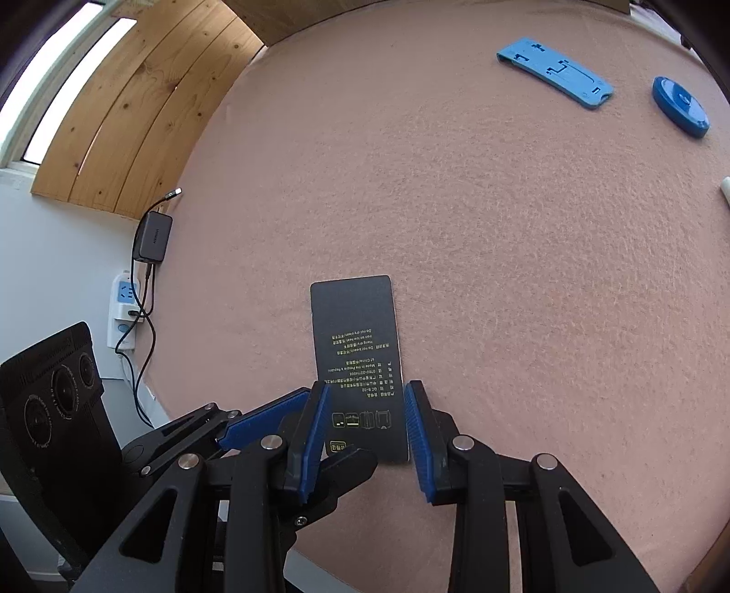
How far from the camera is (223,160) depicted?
0.836 ft

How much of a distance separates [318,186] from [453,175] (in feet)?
0.297

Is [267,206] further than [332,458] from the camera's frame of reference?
Yes

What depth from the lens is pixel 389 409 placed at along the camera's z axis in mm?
131

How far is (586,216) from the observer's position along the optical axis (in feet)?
0.310

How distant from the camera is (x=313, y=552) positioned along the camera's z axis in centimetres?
14.6

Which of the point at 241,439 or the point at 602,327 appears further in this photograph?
the point at 241,439

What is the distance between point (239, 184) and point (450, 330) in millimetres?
228

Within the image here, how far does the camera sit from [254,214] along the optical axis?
0.205 m

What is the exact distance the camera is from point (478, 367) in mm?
115

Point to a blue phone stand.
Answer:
[554, 73]

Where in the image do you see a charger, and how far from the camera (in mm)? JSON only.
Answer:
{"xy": [152, 237], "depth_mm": 286}

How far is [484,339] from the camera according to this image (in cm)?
11.5

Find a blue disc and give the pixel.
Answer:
(680,105)

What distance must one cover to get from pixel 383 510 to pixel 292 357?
0.105 m

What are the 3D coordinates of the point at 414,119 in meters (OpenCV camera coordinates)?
(0.030, -0.124, 0.143)

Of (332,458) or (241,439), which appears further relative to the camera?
(241,439)

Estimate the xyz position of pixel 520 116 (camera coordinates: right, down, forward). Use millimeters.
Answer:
(86, -113, 111)

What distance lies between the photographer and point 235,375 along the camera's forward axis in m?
0.195

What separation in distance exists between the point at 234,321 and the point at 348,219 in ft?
0.387
